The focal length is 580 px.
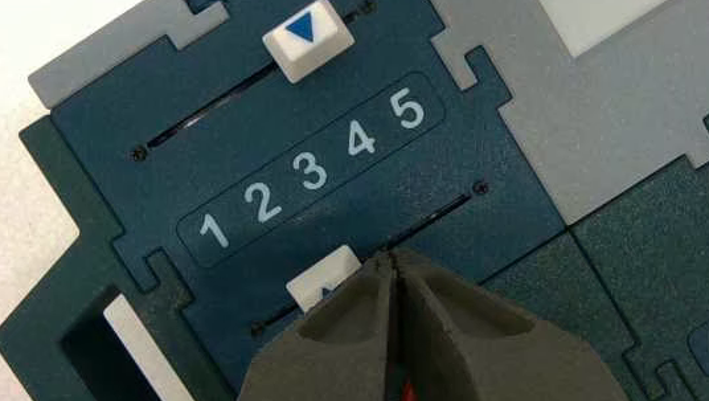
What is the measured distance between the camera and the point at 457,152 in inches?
5.90

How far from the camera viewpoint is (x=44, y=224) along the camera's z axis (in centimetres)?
23.9

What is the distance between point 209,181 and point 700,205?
0.427 ft

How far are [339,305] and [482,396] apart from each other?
0.113 ft

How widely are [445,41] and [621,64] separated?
4.7 centimetres

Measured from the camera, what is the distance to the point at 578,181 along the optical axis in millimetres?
151

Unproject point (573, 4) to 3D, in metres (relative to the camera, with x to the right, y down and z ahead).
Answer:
(0.057, -0.051, 0.147)

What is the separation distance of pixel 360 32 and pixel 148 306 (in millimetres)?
91

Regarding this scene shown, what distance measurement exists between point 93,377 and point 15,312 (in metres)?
0.03

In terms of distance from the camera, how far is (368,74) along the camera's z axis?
0.15 meters

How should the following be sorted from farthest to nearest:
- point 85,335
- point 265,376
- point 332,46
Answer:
1. point 85,335
2. point 332,46
3. point 265,376

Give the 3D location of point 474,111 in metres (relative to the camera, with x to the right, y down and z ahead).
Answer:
(0.031, -0.023, 0.149)

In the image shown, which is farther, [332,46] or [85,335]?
[85,335]

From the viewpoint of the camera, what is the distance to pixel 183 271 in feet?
0.50

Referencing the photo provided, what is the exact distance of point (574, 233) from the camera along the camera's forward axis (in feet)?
0.50

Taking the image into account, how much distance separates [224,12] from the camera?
0.14 m

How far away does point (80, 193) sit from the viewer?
0.490ft

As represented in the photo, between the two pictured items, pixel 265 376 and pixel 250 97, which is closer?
pixel 265 376

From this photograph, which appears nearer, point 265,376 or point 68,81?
point 265,376

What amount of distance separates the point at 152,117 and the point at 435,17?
0.08 meters

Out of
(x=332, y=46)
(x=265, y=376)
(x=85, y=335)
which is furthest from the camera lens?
(x=85, y=335)

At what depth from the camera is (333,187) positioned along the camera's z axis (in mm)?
150

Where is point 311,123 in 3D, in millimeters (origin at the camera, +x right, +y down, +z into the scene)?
(-11, -20, 148)
